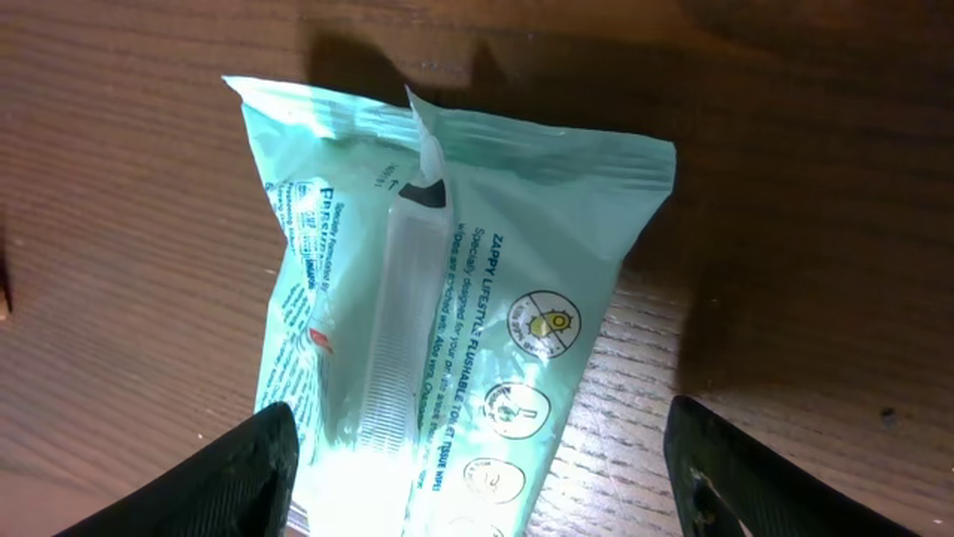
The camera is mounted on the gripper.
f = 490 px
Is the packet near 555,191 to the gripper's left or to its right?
right
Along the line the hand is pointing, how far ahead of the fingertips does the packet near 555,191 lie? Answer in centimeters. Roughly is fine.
1 cm
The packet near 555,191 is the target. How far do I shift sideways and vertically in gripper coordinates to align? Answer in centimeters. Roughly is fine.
right: 1 cm, up: 5 cm
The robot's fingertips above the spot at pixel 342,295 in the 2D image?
no
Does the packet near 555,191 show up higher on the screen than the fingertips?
yes
